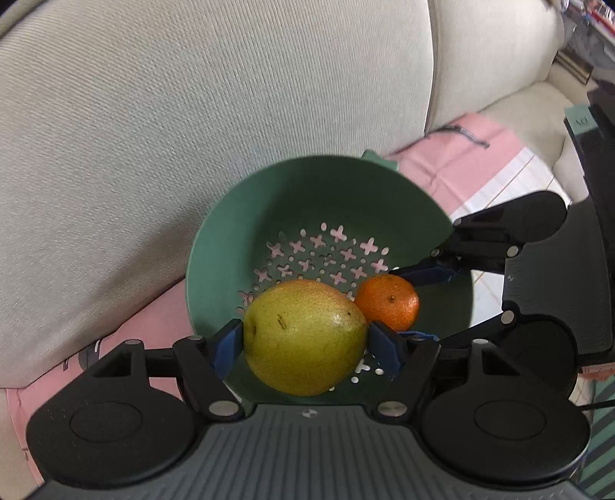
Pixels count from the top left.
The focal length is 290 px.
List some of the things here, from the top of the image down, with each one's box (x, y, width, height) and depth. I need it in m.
pink cloth: [387, 114, 137, 101]; 0.314 m
green plastic colander: [186, 153, 286, 253]; 0.260 m

